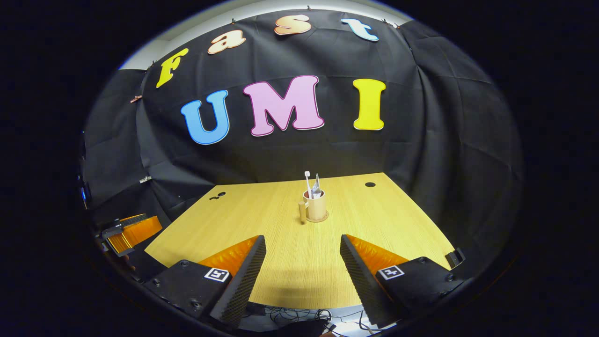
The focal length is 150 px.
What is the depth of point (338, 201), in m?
0.61
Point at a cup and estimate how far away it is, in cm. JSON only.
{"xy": [312, 207], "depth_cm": 50.3}
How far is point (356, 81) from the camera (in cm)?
55.6
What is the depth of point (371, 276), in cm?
6.7
